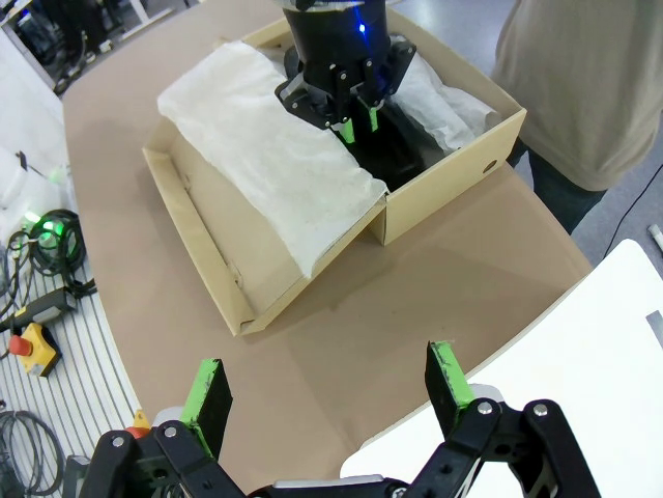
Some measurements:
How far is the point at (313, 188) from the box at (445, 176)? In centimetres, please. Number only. 14
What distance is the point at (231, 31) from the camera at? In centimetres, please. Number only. 65
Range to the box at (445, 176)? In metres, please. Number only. 0.38
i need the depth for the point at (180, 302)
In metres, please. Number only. 0.46
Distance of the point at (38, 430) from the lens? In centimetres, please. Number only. 53
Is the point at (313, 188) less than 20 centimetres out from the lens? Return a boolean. false
